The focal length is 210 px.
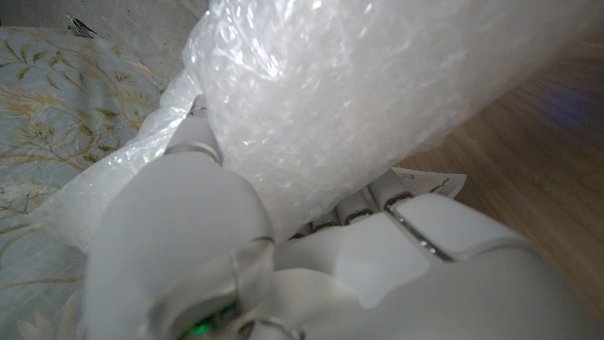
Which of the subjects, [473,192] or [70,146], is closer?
[473,192]

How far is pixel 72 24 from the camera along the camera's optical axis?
27.71 inches

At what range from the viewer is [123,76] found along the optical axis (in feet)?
2.289

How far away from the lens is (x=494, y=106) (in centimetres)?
22.9

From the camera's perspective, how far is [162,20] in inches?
32.55

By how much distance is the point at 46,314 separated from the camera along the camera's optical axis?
0.976 feet

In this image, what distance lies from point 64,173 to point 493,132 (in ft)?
2.258

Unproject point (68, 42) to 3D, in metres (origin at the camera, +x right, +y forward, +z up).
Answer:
(-0.697, 0.640, 0.371)

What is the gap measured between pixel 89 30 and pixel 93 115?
0.429m

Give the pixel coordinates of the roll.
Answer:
[378, 85]

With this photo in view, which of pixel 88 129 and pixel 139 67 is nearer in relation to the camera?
pixel 88 129

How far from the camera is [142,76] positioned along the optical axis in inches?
29.73

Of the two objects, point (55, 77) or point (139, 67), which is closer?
point (55, 77)

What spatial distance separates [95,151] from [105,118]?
0.125 metres

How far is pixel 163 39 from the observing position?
85.7cm

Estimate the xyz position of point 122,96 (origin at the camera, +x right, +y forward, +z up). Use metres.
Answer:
(-0.537, 0.644, 0.221)

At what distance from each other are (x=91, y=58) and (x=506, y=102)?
1.005m

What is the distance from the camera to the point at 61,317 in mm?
305
